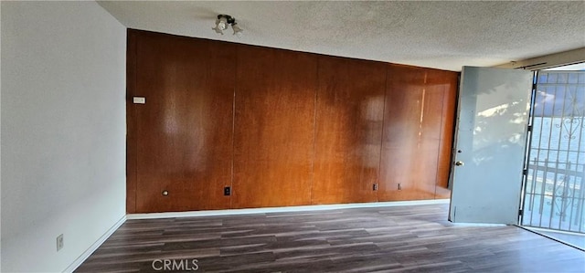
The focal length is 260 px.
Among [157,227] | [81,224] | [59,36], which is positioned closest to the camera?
[59,36]

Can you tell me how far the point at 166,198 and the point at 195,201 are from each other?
341mm

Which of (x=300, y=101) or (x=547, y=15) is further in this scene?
(x=300, y=101)

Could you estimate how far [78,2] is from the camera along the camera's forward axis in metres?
2.08

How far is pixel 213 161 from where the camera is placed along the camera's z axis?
3396 millimetres

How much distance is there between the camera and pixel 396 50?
11.0ft

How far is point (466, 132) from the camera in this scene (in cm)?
344

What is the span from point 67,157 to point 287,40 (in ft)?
7.97

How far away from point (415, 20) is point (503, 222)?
3.09 meters

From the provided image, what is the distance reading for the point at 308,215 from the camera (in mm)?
3678

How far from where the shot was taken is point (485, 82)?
3.40 m

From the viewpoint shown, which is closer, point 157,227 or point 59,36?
point 59,36

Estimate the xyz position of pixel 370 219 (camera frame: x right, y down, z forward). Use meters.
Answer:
(1.08, 1.15, 3.60)

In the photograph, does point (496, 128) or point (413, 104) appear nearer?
point (496, 128)

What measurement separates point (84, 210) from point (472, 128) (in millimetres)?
4431

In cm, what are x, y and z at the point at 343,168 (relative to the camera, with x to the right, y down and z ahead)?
(77, 49, 396)

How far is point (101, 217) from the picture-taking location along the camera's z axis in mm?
2592

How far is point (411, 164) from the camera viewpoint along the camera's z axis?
4305 millimetres

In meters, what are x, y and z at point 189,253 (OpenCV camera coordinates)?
(-0.98, 1.12, 2.48)

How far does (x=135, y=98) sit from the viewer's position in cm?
307

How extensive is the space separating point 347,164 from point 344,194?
1.51 feet

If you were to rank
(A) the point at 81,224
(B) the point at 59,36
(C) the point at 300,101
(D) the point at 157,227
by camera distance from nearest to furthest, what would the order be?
(B) the point at 59,36
(A) the point at 81,224
(D) the point at 157,227
(C) the point at 300,101

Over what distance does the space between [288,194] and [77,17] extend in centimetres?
297
